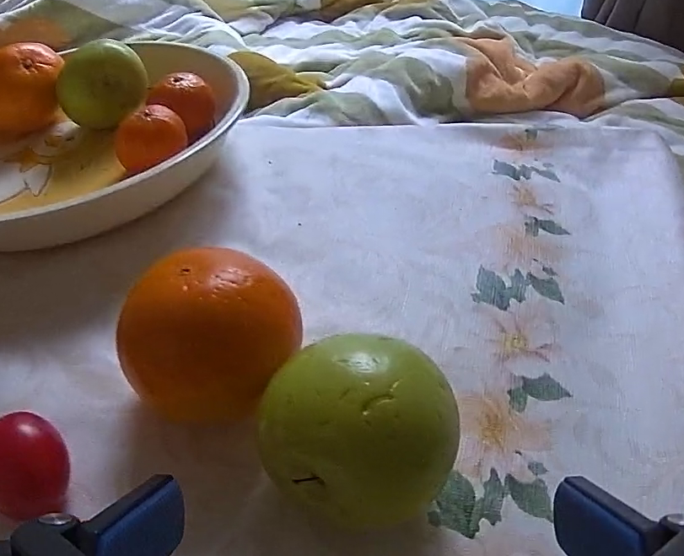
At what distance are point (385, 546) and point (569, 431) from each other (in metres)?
0.073

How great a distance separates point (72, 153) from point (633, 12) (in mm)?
1241

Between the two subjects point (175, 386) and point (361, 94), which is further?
point (361, 94)

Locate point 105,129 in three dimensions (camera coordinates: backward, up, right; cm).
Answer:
(-32.7, 8.4, -13.1)

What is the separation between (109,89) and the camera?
0.311 m

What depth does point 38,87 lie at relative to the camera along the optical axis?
314 millimetres

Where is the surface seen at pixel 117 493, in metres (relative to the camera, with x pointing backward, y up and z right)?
(-0.174, -0.064, -0.069)

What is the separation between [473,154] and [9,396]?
255 millimetres

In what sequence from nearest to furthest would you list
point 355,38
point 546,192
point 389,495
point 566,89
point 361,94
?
point 389,495 → point 546,192 → point 361,94 → point 566,89 → point 355,38

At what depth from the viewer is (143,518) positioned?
105 millimetres

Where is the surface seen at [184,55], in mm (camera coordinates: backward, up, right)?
(-354, 135, -94)

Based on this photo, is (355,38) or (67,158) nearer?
(67,158)

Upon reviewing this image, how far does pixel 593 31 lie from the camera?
1059mm

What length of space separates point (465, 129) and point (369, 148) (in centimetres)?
6.9

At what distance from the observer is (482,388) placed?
0.208 meters

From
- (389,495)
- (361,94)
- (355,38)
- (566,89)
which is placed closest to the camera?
(389,495)

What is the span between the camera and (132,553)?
99mm

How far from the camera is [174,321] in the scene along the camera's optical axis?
0.172 meters

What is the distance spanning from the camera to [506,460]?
18.5 centimetres

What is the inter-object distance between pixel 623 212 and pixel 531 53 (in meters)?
0.772

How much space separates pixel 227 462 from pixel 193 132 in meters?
0.184

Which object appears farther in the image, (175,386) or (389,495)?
(175,386)

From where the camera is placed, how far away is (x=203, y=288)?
176 millimetres
